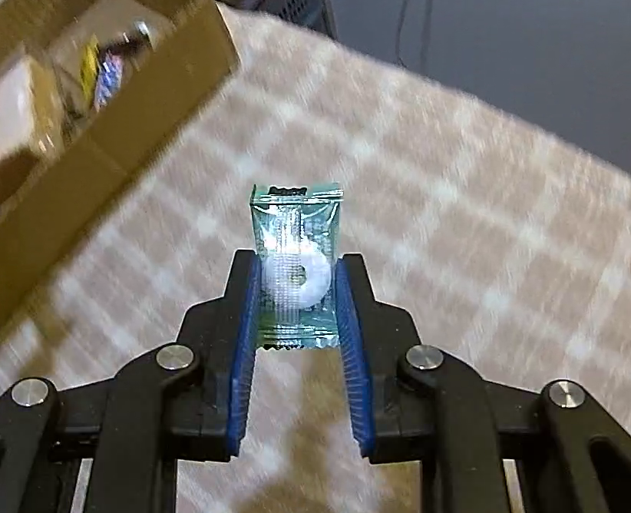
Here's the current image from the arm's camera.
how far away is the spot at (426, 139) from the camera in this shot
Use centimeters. Approximately 23.6 cm.
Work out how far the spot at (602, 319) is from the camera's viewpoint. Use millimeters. Roughly 196 mm.
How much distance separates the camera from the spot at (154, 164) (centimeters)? I'd estimate 25.9 cm.
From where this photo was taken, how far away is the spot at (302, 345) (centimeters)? 12.6 cm from the camera.
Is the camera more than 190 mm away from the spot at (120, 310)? Yes.
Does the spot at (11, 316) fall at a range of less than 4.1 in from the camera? No.
